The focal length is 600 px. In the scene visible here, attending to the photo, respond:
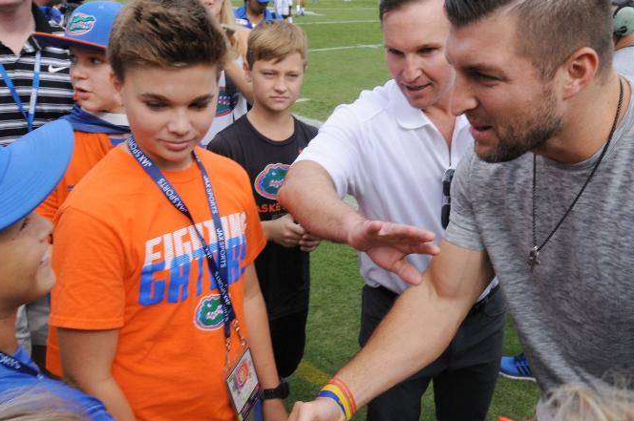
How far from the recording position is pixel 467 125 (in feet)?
8.28

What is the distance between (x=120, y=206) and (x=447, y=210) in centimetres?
130

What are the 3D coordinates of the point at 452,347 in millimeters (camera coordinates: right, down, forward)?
(589, 599, 2560)

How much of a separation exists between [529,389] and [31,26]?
3.71m

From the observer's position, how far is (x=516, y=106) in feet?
5.45

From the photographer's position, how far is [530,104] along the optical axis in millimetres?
1655

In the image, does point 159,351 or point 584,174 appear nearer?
point 584,174

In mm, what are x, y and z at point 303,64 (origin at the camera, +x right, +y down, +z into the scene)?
(-82, -880, 3672)

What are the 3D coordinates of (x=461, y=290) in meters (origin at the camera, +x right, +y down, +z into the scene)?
(0.51, 0.28, 2.07)

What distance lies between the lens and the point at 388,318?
6.97 feet

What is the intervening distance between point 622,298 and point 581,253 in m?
0.16

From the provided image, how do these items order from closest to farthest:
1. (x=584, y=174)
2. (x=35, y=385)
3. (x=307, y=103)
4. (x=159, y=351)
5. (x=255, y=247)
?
(x=35, y=385) < (x=584, y=174) < (x=159, y=351) < (x=255, y=247) < (x=307, y=103)

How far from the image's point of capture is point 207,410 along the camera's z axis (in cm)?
205

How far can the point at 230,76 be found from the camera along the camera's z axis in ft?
14.6

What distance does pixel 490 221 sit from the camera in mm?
1903

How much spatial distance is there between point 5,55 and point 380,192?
6.41 feet

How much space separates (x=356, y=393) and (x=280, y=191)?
0.90 m

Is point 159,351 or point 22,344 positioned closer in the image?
point 159,351

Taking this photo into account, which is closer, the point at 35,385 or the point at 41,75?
the point at 35,385

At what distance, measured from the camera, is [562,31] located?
64.3 inches

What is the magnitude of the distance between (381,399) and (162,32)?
1.77m

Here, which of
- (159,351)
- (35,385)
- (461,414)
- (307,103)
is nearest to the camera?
(35,385)

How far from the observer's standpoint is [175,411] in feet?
6.51
